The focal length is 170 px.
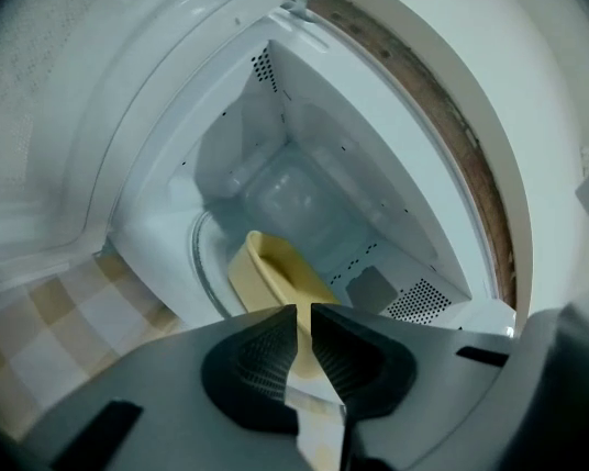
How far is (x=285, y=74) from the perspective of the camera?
0.095 metres

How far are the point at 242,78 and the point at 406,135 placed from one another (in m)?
0.115

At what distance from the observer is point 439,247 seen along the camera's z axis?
0.398ft

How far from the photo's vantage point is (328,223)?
0.378 metres

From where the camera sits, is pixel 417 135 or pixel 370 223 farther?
pixel 370 223

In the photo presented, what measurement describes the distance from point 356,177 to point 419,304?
206 mm

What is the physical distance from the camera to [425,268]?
0.656 feet

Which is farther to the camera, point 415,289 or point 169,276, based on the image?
point 415,289

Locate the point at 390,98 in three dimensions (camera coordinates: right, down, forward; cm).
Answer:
(5.9, -8.4, 7.4)

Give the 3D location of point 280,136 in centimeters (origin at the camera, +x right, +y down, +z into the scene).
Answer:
(-2.5, -17.4, 26.4)

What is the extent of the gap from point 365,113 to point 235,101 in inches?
4.04

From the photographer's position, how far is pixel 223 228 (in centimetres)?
23.4

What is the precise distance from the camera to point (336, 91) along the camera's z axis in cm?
7.8

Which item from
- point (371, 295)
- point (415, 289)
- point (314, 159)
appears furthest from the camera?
point (314, 159)

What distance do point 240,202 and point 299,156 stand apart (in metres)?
0.162

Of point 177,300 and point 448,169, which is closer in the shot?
point 448,169

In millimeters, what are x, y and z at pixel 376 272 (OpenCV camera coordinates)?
(150, 70, 283)

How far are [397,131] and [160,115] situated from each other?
0.470 ft

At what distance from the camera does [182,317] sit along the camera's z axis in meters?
0.124

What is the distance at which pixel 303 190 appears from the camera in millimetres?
357

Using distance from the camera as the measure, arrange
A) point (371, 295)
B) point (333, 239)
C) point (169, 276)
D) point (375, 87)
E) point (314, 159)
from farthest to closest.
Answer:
point (333, 239), point (314, 159), point (371, 295), point (169, 276), point (375, 87)

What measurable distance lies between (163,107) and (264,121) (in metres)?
0.144

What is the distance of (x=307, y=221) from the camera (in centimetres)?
37.7
